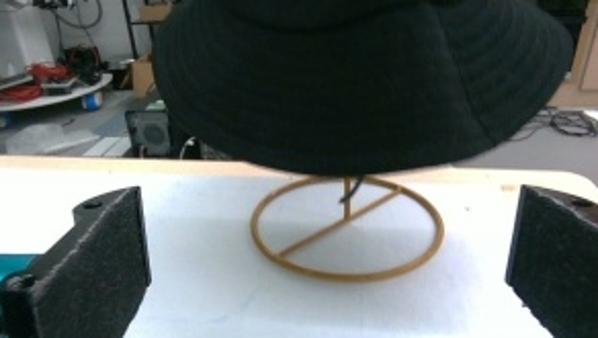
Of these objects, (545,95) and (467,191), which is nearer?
(545,95)

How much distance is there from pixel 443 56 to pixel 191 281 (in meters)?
0.22

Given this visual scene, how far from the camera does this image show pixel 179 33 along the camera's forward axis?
0.922 ft

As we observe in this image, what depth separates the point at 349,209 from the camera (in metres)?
0.38

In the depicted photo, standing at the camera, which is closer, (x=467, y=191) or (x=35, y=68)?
(x=467, y=191)

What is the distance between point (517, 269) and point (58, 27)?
3618mm

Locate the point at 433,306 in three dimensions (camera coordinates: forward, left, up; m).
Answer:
(0.283, -0.085, -0.088)

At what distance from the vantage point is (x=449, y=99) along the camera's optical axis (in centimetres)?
18.6

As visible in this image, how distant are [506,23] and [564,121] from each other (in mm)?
2406

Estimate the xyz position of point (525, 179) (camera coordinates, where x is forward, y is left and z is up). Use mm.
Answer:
(458, -229, -11)

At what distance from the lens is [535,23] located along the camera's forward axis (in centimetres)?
22.2

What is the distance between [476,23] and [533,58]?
3.2 cm

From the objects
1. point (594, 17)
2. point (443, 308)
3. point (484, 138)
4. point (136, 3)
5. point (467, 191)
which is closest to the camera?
point (484, 138)

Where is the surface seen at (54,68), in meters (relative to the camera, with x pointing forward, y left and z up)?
(2.599, 1.451, 0.594)

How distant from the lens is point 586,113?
90.98 inches

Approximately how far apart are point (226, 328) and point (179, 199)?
0.592 ft

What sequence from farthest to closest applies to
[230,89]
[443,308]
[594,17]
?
1. [594,17]
2. [443,308]
3. [230,89]

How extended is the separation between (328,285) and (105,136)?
229.4 centimetres

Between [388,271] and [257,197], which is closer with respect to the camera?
[388,271]

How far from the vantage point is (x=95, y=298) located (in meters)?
0.07

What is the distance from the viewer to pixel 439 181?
0.44 m

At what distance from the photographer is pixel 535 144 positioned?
2056mm

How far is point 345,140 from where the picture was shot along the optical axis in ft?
0.62
